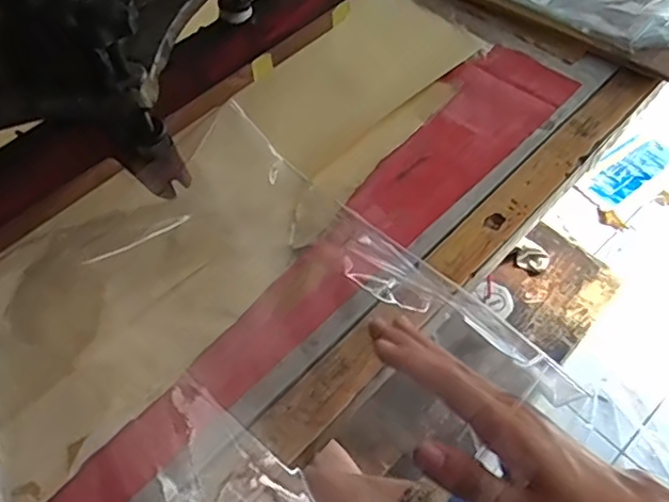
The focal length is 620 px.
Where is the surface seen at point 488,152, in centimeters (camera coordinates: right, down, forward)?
(12.4, -7.9, 48.8)

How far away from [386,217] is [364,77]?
160 millimetres

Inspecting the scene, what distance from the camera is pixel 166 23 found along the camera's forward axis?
376 millimetres

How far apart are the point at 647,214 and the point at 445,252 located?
119.4 centimetres

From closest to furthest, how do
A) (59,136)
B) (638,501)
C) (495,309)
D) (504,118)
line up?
1. (638,501)
2. (59,136)
3. (504,118)
4. (495,309)

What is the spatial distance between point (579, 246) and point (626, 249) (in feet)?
0.417

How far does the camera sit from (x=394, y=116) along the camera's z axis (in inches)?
20.02

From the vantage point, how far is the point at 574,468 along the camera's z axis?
31.5 centimetres

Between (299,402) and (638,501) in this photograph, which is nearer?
(638,501)

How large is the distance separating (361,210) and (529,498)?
0.757 ft

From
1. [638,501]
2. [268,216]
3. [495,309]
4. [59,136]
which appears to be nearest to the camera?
[638,501]

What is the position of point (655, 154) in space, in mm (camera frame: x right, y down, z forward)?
(808, -244, 1500)

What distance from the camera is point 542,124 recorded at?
0.498m

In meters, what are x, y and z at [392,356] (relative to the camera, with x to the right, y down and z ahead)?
(0.032, 0.057, 0.338)

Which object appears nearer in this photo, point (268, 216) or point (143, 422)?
point (143, 422)

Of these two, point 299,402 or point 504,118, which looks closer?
point 299,402

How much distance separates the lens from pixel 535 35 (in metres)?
0.548

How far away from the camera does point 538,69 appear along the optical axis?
1.746ft

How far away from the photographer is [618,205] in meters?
1.412

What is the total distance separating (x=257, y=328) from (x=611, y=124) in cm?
32.5

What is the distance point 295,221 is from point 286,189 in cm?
2.5

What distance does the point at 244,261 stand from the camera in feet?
1.448

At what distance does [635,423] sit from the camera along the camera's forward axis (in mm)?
1182
